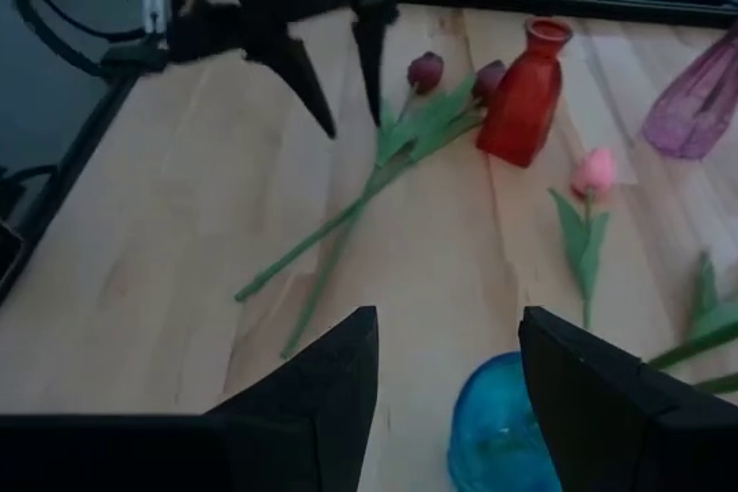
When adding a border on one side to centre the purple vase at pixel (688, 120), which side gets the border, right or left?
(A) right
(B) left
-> (A) right
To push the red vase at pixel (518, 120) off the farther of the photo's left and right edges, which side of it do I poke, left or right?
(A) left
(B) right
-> (B) right
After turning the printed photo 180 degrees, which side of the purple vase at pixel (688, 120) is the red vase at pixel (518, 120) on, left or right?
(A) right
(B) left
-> (A) right
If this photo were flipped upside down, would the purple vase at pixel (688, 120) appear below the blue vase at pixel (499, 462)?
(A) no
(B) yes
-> (B) yes
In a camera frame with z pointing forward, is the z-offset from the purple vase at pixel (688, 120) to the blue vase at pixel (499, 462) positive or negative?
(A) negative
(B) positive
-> (A) negative
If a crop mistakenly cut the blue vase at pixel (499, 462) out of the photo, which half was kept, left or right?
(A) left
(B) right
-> (A) left
